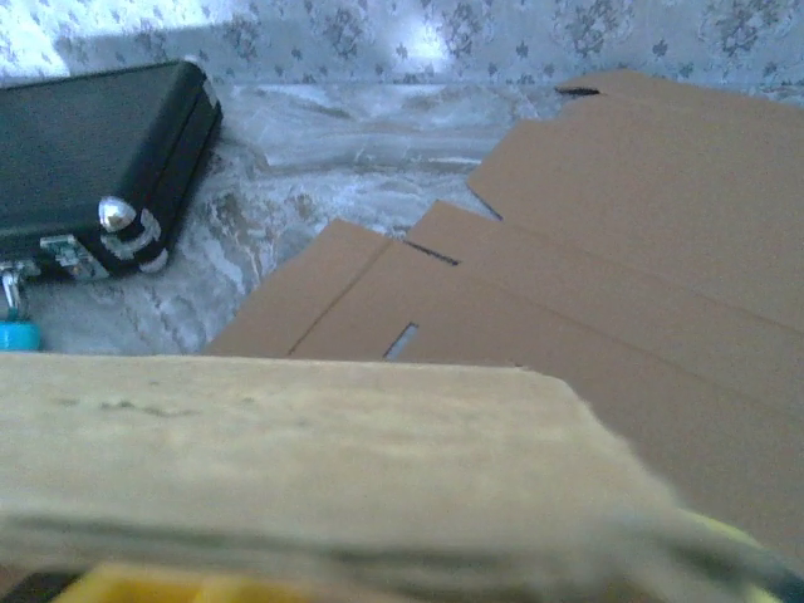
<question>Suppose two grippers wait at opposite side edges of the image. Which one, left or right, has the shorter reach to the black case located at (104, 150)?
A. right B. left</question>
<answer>B.</answer>
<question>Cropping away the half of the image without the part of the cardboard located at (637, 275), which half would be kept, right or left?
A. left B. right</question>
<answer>B.</answer>
